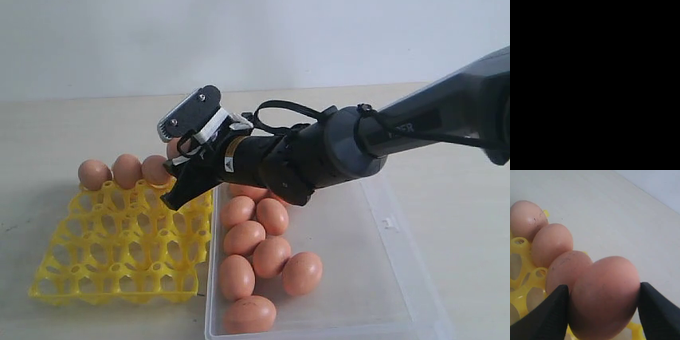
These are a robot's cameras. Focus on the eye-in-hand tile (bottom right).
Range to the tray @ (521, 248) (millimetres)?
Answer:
Estimated at 182 millimetres.
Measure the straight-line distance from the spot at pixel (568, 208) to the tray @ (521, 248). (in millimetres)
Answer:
Roughly 158 millimetres in a straight line.
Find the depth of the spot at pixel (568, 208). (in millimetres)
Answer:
That's 317 millimetres.
